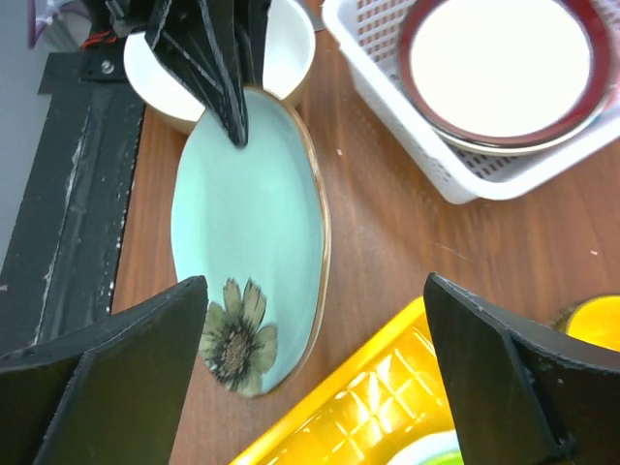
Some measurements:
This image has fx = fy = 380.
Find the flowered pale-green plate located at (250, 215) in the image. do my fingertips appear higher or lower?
Lower

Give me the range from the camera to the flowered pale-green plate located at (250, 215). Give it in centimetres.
25.6 centimeters

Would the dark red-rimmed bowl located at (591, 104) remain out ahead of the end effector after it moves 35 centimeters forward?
No

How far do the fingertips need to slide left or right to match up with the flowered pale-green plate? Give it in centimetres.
Left by 4.4 centimeters

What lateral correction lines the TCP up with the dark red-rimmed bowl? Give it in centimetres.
Right by 25.2 centimeters

